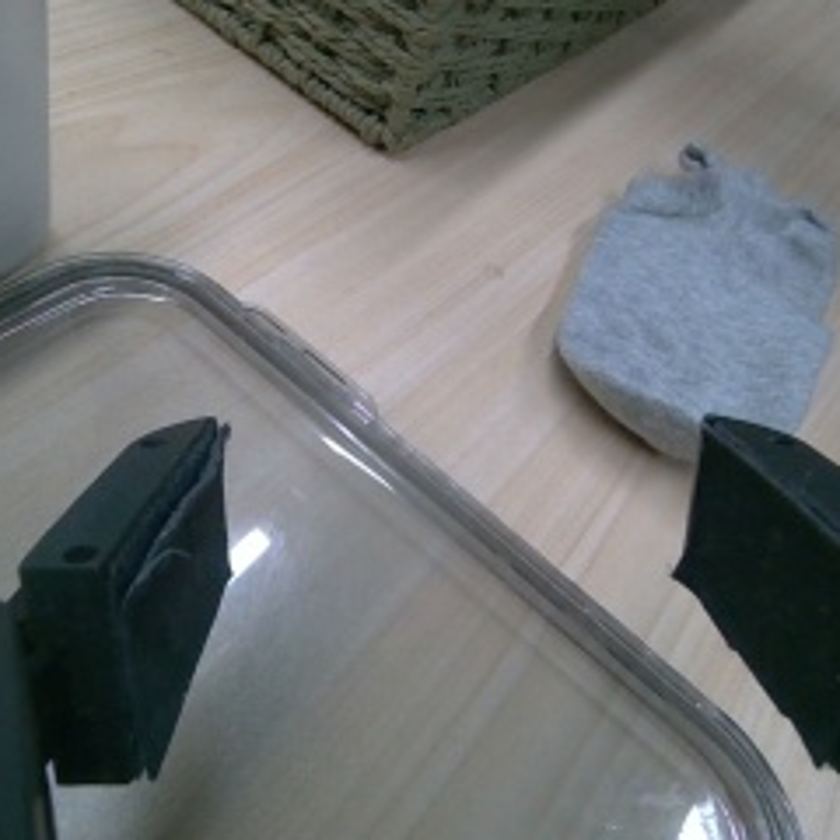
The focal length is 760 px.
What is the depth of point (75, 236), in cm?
18.8
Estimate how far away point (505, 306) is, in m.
0.216
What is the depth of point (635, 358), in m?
0.209
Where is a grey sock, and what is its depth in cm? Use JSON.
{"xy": [701, 288], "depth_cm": 23.3}
